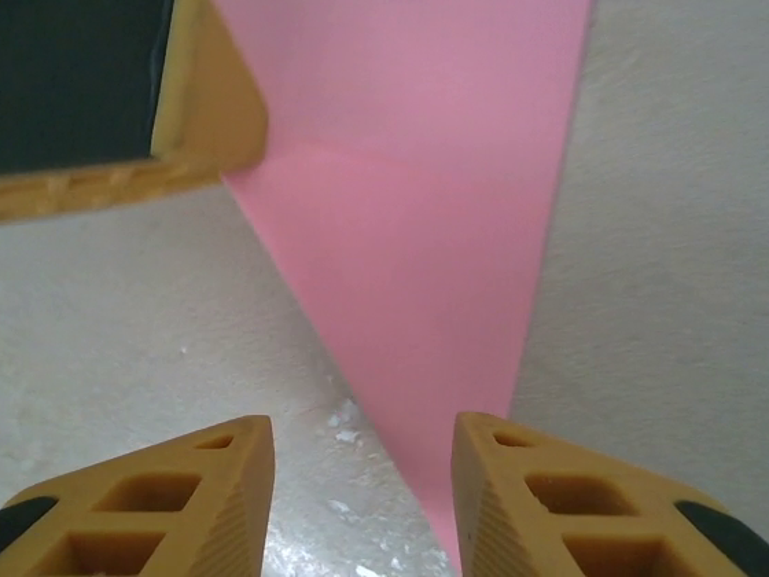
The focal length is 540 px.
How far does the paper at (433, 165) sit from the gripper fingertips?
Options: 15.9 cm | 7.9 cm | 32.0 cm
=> 7.9 cm
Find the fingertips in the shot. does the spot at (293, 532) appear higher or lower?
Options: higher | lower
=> lower
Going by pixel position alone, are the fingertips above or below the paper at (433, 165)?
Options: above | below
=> below
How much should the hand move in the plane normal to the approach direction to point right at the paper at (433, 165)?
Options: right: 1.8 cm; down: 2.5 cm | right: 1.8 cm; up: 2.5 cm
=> right: 1.8 cm; up: 2.5 cm
